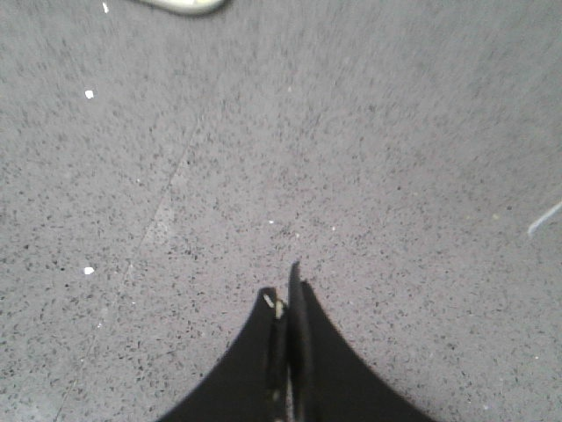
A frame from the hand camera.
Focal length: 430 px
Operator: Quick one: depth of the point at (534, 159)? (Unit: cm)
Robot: Looks like 35 cm.
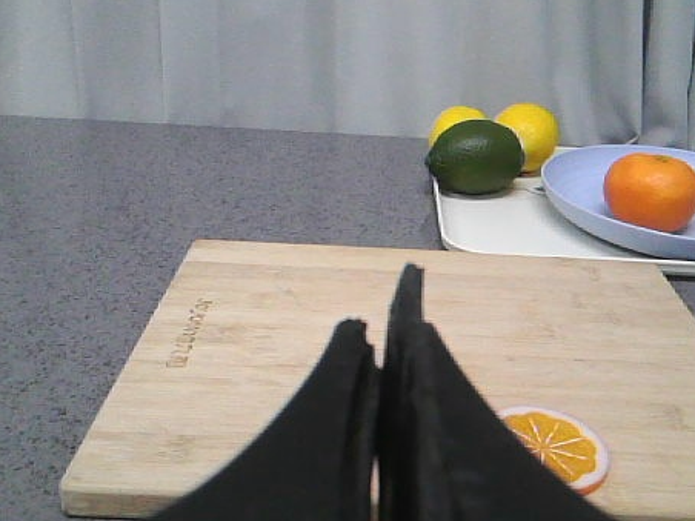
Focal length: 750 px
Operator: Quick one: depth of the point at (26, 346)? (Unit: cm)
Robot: Looks like 45 cm.
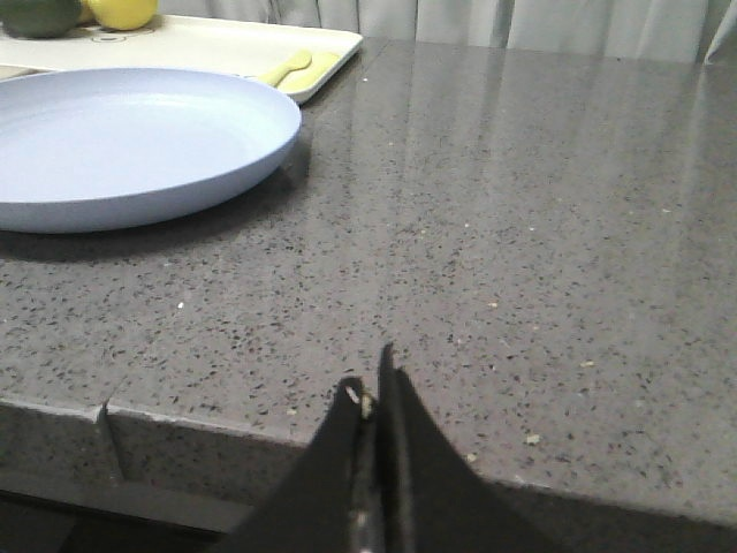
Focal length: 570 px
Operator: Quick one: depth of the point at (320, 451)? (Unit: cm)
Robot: Looks like 8 cm.
